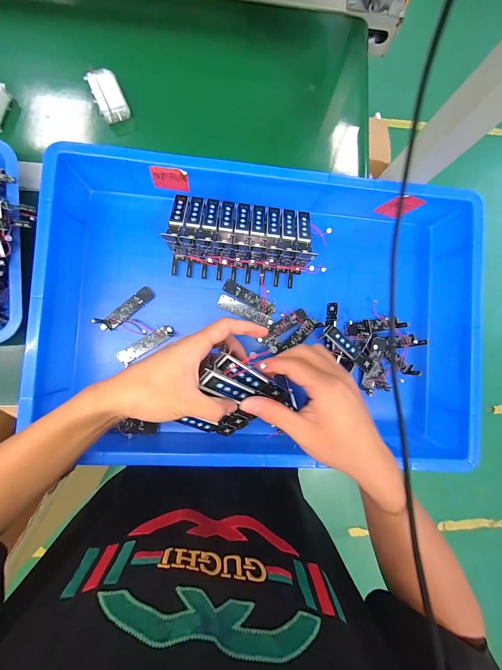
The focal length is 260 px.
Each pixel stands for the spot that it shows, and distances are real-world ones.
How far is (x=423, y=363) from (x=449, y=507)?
192.5 cm

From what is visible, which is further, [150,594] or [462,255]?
[462,255]

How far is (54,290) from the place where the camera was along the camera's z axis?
0.307m

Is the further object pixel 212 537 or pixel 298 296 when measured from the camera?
pixel 298 296

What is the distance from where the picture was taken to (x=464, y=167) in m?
1.456

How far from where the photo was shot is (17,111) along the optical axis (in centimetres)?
38.2

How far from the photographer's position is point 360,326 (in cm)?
39.3

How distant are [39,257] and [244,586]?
38.5 centimetres

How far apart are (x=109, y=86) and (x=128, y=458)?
50.1 cm

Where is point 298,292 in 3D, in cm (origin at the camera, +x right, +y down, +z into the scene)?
(6.9, -6.2, 38.9)

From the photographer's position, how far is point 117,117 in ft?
1.259

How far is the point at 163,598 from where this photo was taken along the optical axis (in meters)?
0.196

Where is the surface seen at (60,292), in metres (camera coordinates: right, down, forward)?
(-0.228, -0.051, 0.317)

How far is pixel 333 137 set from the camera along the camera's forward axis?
18.41 inches

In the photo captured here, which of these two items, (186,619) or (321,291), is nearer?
(186,619)

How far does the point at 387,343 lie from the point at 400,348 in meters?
0.024

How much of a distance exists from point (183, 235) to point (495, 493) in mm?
2154

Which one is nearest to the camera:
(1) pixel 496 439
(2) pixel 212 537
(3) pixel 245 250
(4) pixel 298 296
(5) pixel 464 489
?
(2) pixel 212 537

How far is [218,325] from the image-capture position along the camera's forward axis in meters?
0.249

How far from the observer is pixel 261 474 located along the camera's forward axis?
1.263ft

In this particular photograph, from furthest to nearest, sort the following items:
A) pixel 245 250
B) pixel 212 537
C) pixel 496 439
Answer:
pixel 496 439, pixel 245 250, pixel 212 537

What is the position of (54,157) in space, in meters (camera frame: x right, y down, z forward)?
(-0.226, -0.204, 0.304)

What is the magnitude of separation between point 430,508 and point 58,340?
2301 mm
